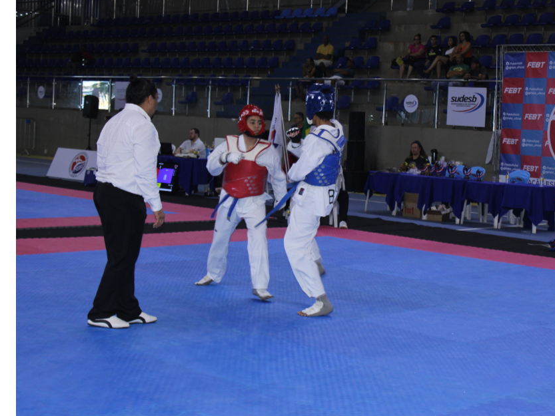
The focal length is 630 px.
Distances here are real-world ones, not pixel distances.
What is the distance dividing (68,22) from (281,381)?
104 ft

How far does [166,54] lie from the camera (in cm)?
2568

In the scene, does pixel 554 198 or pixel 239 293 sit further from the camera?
pixel 554 198

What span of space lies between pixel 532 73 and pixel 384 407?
11.2m

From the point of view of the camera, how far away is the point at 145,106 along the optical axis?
4846 millimetres

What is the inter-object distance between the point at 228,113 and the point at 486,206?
32.0 feet

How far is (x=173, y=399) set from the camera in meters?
3.51

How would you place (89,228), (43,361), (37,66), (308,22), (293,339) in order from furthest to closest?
(37,66) → (308,22) → (89,228) → (293,339) → (43,361)

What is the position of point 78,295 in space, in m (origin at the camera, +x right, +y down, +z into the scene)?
(-1.80, 0.80, 5.71)

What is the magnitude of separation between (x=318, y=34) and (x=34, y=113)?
11.7 metres

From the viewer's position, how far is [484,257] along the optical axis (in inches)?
337

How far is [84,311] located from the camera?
5214mm

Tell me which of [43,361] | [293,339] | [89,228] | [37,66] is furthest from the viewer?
[37,66]

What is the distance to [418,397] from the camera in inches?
145

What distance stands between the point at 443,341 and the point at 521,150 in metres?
9.30

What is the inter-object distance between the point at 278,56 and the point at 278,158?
16.8m

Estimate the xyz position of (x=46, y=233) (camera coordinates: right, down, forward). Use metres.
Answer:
(-3.30, 0.36, 9.04)

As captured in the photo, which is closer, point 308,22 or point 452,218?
point 452,218

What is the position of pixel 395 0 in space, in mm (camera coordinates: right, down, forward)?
(4235, -7464, 22657)

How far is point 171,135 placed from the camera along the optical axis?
2087 cm

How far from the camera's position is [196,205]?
13240mm

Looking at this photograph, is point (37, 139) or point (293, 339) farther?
point (37, 139)

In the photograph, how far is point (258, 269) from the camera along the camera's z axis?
594 centimetres
